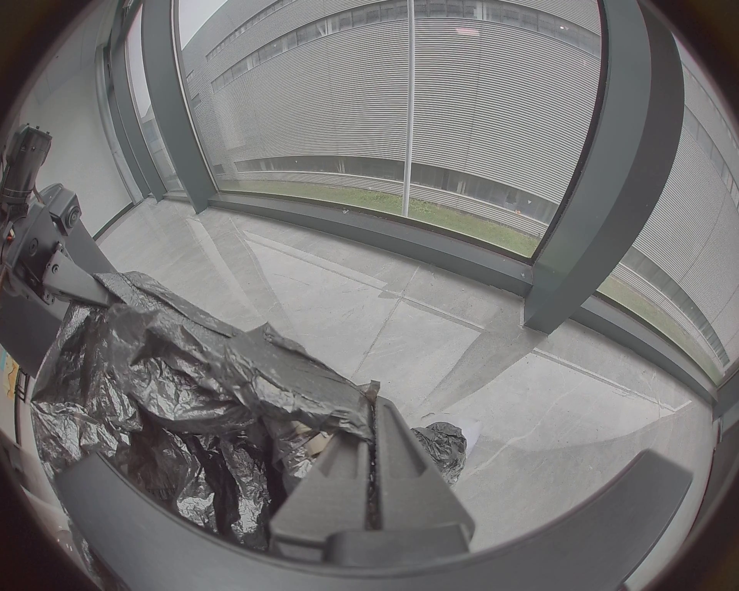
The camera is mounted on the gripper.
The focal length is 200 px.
Let me know the depth of point (479, 191). Roughly is fine. 0.37 m
Let me know the depth of point (283, 189). Roughly is fine. 0.64 m
Let me know the depth of point (273, 248). Roughly is fine. 0.55 m
Let me know the depth of point (485, 282). Roughly is fine. 0.42 m
Let me know the depth of point (308, 333). Roughly is fine. 0.37 m
